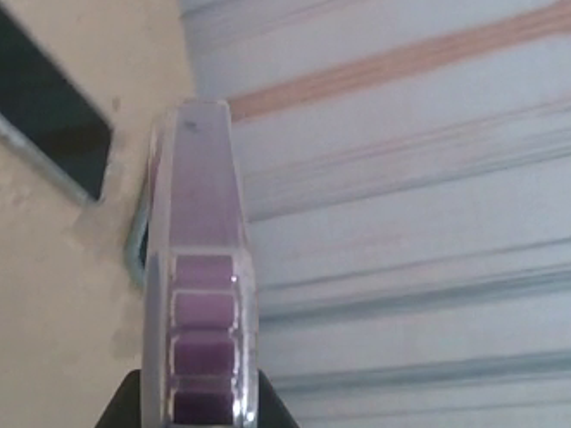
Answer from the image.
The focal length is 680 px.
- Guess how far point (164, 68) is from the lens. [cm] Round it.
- Roughly 61 cm.
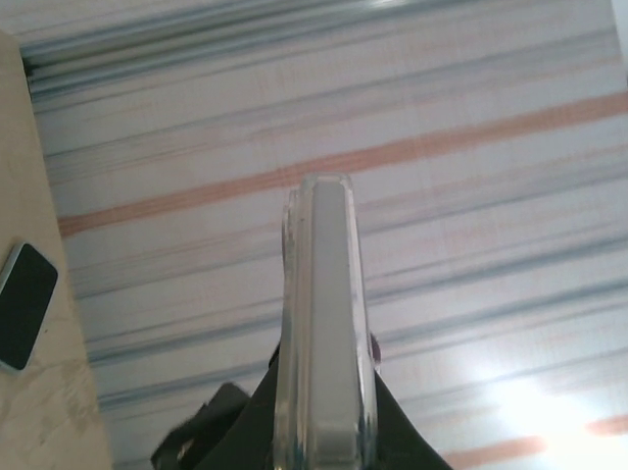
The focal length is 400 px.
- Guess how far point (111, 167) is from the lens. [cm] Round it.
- Roughly 65 cm.
